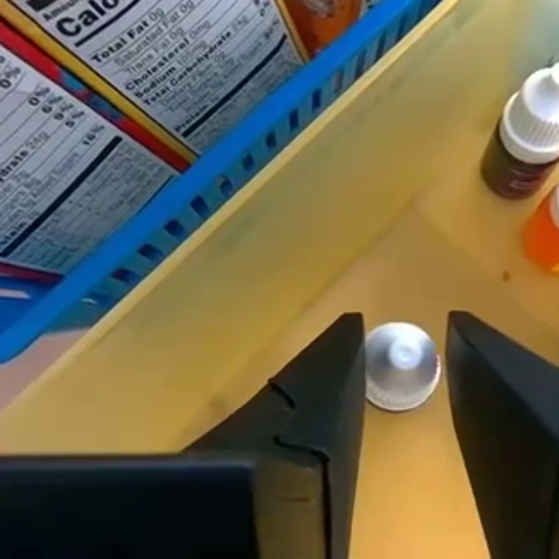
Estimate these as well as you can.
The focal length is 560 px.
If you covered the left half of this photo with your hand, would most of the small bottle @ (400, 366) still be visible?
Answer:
Yes.
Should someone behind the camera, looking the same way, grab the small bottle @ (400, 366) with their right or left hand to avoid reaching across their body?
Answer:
Right.
